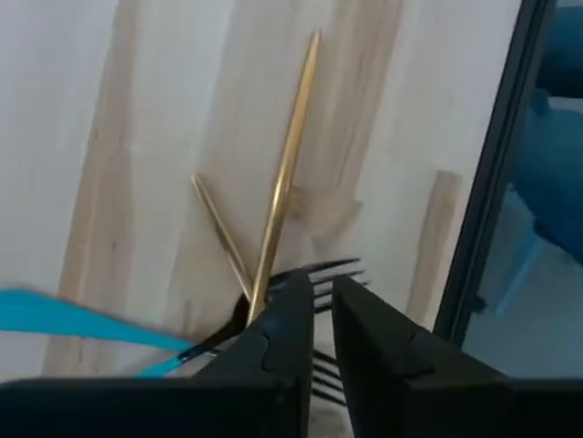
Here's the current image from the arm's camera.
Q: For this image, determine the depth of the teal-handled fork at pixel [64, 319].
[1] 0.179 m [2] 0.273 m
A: 1
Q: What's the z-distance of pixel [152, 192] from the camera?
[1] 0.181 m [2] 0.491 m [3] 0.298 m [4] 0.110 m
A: 1
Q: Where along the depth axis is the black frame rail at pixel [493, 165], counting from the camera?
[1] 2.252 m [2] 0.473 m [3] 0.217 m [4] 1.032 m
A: 3
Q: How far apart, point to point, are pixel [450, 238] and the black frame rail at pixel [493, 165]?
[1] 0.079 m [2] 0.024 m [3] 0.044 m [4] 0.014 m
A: 3
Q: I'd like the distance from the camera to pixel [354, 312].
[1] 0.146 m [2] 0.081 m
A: 2
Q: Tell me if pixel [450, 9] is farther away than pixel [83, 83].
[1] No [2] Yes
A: 2
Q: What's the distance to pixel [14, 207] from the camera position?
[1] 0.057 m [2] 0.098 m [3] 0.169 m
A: 3
